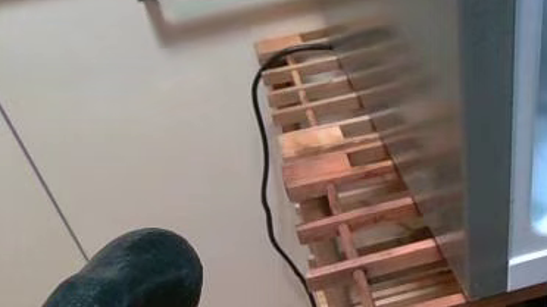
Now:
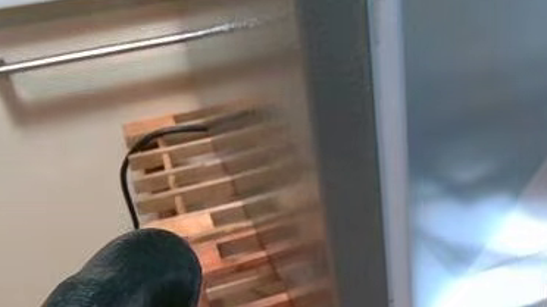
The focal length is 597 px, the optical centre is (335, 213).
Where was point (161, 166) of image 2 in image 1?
[290, 82]
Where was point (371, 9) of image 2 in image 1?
out of view
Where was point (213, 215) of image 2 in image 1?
[342, 127]
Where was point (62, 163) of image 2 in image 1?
[201, 79]
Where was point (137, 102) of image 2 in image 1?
[268, 22]
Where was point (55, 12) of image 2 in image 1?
out of view
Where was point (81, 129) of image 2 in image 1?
[218, 48]
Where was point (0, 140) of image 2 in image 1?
[149, 56]
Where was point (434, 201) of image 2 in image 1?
out of view
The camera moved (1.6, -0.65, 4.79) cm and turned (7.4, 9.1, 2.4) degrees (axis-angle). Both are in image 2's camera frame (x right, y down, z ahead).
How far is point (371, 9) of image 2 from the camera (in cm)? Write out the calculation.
Match in image 1: out of view, so can't triangulate
Depth by eye: about 18.1 cm
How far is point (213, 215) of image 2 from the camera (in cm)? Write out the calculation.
Match in image 1: (342, 127)
Lens distortion: small
Corrected for the turn = (342, 127) rotated by (-7.4, -9.1, -2.4) degrees = (245, 206)
Disparity in x = 245 - 213 = 32 px
Pixels from centre = 245 - 335 = -90 px
Depth = (focal length * move right - pixels from centre * move ahead) / disparity = (597 * 1.6 - (-90) * 4.79) / 32 = (955.2 - (-431.1)) / 32 = 1386.3 / 32 = 43.3 cm
